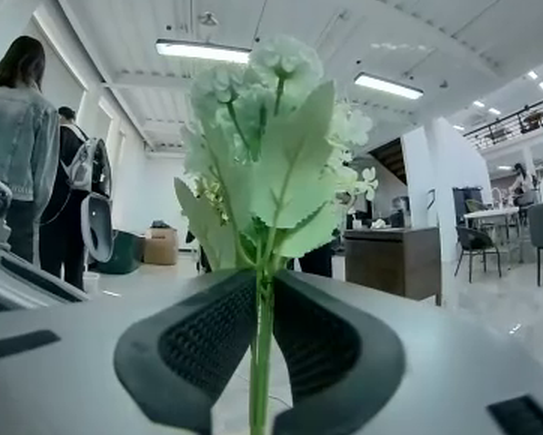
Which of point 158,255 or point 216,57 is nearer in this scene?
point 216,57

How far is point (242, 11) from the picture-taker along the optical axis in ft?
5.428

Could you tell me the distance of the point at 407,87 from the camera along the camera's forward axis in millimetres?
2457

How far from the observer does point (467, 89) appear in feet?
8.755

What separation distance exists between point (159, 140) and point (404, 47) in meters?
5.064

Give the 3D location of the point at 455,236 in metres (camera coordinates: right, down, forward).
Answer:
(3.119, 0.470, 3.381)

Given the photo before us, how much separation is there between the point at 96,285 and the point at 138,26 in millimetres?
2848

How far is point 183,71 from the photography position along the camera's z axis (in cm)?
266.2

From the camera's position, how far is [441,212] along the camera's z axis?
3.498 meters

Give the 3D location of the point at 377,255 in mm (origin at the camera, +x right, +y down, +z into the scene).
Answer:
(879, 345, 1859)

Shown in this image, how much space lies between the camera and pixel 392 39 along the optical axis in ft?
6.382

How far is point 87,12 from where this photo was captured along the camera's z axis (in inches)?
55.35

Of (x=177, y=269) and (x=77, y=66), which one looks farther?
(x=177, y=269)

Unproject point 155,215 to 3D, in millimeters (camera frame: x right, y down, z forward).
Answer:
(-2626, 30, 4883)

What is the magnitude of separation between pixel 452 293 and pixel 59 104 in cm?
503.4

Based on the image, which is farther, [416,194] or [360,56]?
[416,194]

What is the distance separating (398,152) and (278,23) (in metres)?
4.187

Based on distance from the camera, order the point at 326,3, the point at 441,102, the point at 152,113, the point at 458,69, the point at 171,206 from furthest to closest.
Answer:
1. the point at 171,206
2. the point at 152,113
3. the point at 441,102
4. the point at 458,69
5. the point at 326,3

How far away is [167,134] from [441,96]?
554.1 centimetres

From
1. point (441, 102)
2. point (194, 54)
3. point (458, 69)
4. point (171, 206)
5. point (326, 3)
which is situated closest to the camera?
point (326, 3)

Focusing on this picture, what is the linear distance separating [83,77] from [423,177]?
627.9 centimetres

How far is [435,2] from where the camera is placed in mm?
1317

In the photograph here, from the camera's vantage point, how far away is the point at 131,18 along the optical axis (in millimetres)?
1617
